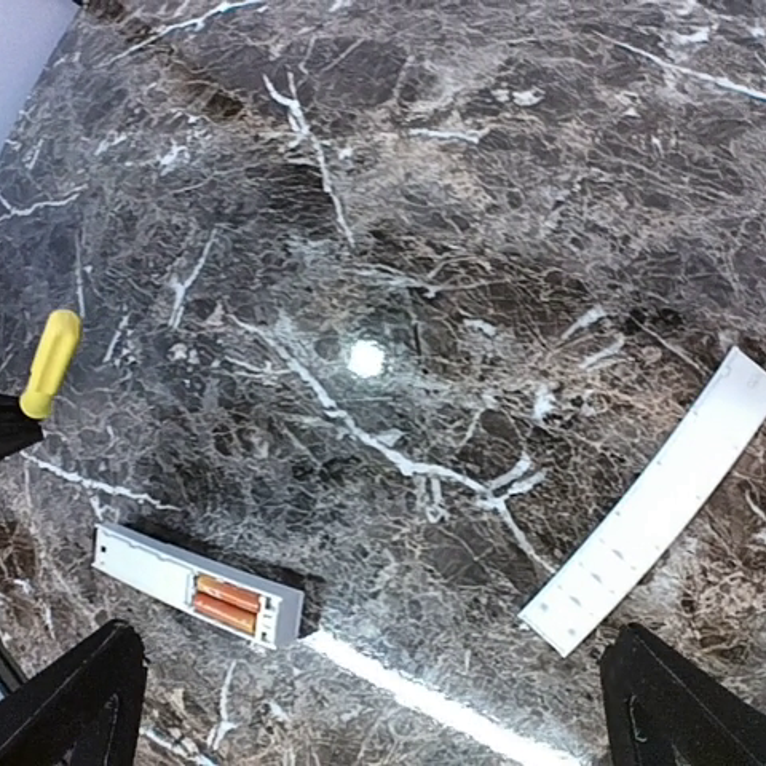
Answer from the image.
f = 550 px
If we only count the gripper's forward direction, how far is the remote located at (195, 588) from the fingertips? About 5.4 inches.
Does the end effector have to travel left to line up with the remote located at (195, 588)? yes
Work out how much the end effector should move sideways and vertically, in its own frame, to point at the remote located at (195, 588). 3.9 inches to the left and 5.2 inches down.
